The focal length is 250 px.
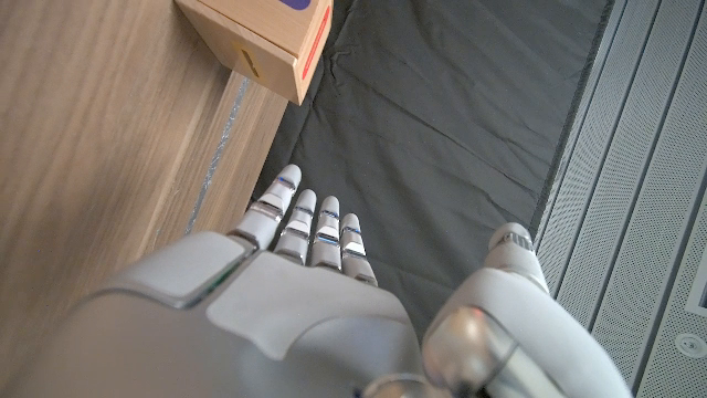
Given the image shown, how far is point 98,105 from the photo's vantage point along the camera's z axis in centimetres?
14.6

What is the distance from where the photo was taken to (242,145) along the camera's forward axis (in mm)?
392

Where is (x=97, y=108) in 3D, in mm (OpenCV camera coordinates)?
(-154, -54, 146)

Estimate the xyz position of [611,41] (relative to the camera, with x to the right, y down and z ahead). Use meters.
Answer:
(1.668, -1.010, 1.616)

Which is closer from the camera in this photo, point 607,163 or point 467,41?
point 467,41

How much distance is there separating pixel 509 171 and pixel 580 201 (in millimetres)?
1042

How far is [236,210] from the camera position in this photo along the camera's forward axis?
1.630 ft

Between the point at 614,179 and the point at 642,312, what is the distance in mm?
635

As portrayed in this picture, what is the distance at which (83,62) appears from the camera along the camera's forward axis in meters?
0.13

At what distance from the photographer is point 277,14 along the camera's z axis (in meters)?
0.18

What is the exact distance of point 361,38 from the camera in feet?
2.14

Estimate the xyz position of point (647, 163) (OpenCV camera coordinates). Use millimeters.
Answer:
(1433, -204, 1214)

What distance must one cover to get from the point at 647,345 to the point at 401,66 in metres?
1.42

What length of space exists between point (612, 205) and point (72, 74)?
6.173ft

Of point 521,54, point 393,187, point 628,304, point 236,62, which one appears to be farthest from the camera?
point 628,304

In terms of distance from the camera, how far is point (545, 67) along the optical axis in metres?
0.81

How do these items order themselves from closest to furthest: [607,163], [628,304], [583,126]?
[628,304] < [607,163] < [583,126]

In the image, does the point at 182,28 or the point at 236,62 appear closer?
the point at 182,28

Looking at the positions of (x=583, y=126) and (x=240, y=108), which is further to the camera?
(x=583, y=126)

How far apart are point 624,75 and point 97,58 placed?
7.498 ft

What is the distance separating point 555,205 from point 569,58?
1.02 meters

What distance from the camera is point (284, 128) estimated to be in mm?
610

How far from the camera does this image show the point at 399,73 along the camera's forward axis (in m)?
0.68
